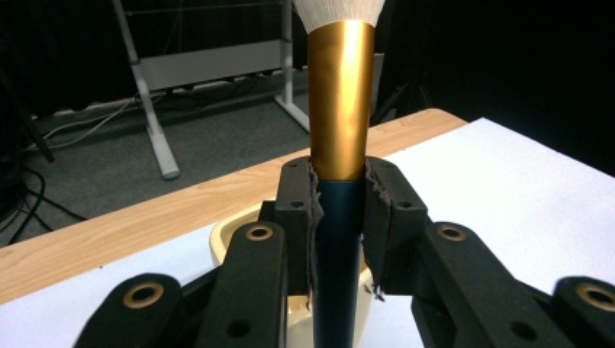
Which has the lower depth value, the spot at pixel [29, 154] or the gold ferrule at [343, 102]?
=> the gold ferrule at [343, 102]
Which has the lower depth value, the spot at pixel [335, 203] or the spot at pixel [280, 237]?
=> the spot at pixel [280, 237]
Which has the lower depth value, the spot at pixel [258, 196] or the spot at pixel [51, 195]?
=> the spot at pixel [258, 196]
Find the depth of the spot at pixel [200, 138].
=> 162.6cm
Tell me how far into the scene the spot at pixel [241, 134] sits, measured from the camera.
=> 166.9cm
